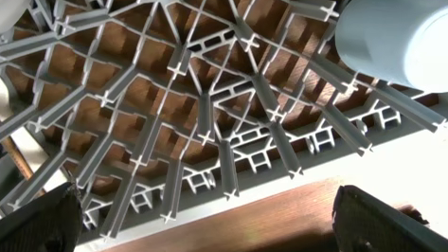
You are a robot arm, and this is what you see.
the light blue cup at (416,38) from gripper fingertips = 17 cm
